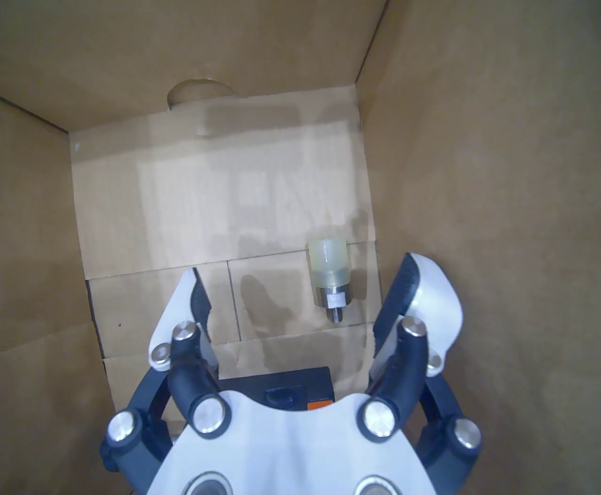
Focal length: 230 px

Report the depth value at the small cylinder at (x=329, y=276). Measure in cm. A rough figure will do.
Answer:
16 cm
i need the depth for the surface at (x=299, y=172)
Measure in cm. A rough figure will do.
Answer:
17 cm
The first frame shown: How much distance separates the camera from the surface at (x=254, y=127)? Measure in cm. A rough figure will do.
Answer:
17 cm
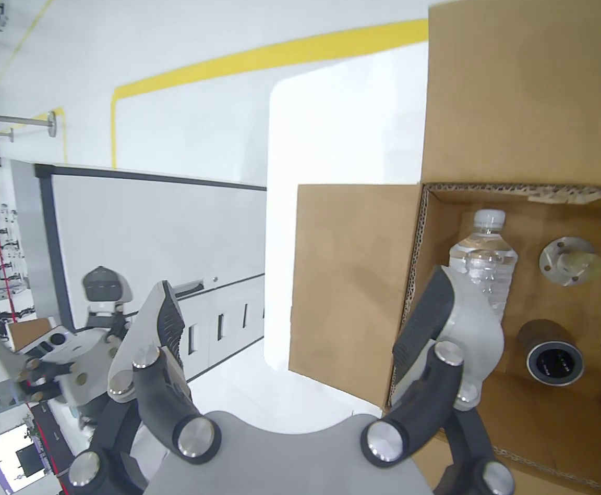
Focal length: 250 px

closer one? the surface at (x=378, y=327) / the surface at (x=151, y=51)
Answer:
the surface at (x=378, y=327)
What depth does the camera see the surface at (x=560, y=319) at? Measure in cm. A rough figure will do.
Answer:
30 cm
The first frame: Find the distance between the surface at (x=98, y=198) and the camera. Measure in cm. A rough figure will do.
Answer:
16 cm
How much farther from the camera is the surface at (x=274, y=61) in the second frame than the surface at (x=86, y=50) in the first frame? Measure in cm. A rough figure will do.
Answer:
106 cm
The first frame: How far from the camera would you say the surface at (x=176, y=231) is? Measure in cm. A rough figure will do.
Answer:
17 cm
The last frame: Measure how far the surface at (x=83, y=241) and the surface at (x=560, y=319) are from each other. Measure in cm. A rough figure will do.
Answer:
80 cm
